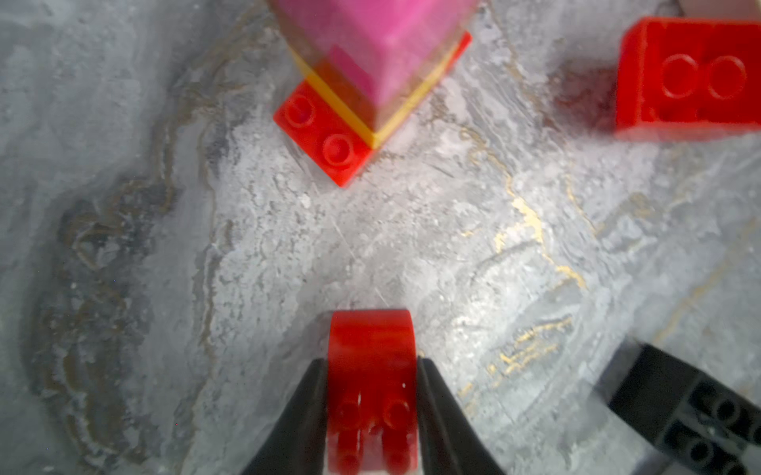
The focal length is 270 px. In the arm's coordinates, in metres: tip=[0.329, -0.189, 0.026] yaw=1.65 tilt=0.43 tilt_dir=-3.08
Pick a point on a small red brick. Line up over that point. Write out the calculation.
Small red brick: at (373, 391)
Where the gripper would land: (374, 375)
Gap right in the image ~ -0.001 m
Gap up in the image ~ 0.000 m
Image right, in the arm's axes = (cos(yaw), sin(yaw)) = (cos(1.65), sin(1.65)) = (-0.079, 0.997)
Image up, in the arm's axes = (-sin(yaw), cos(yaw)) = (-0.997, -0.079)
Move = gap right * image right + gap up * image up = -0.001 * (-0.079, 0.997) + 0.000 * (-0.997, -0.079) = (0.000, -0.001) m
Target = tip + move = (0.329, -0.189) + (0.000, -0.001) = (0.329, -0.190) m
Length of the move = sqrt(0.000**2 + (-0.001)**2) = 0.001 m
Already lined up (within 0.02 m)? 0.001 < 0.02, so yes
